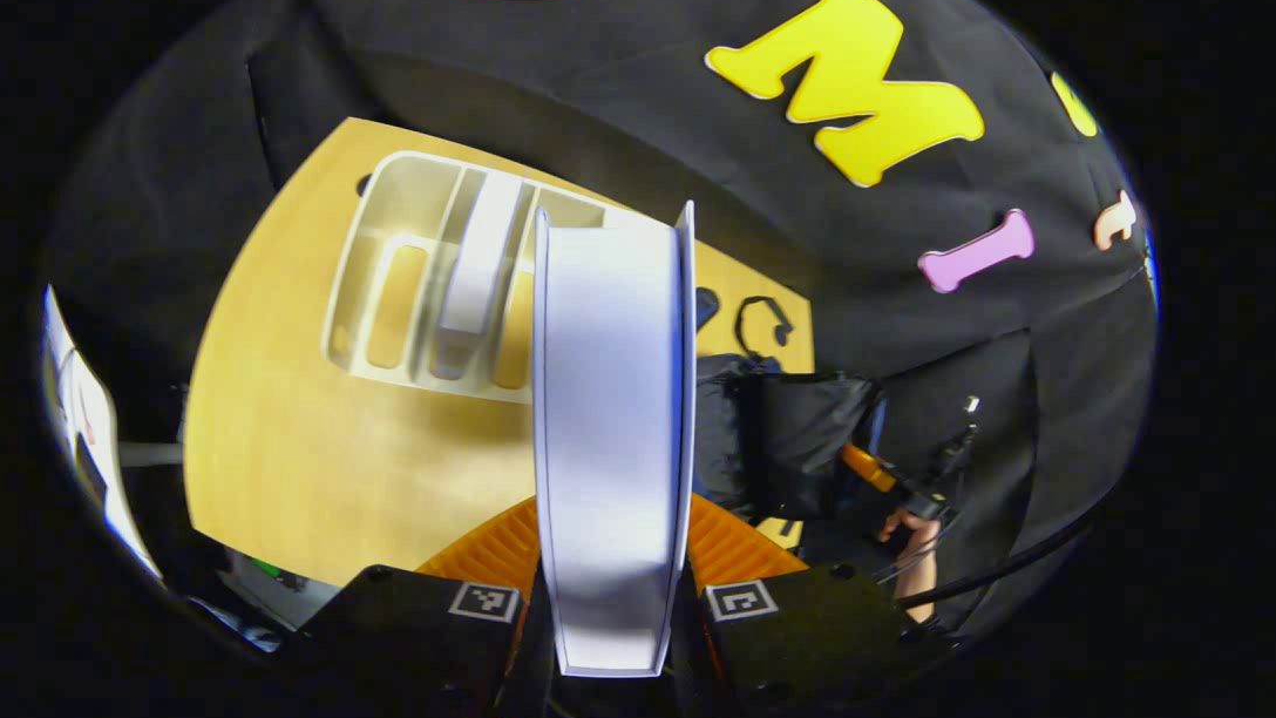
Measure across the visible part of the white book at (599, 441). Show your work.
True size ≈ 4.3 cm
Edges: (535, 441), (692, 441)
Size in pixels = 692 - 535 = 157 px
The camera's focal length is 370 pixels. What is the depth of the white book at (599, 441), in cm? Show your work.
Depth = focal length × true size / size in pixels = 370 × 4.3 / 157 = 10.1 cm
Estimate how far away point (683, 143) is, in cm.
44.4
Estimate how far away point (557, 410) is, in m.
0.10
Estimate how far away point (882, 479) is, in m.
0.38
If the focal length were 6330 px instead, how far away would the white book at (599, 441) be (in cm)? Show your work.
Depth = focal length × true size / size in pixels = 6330 × 4.3 / 157 = 173.4 cm
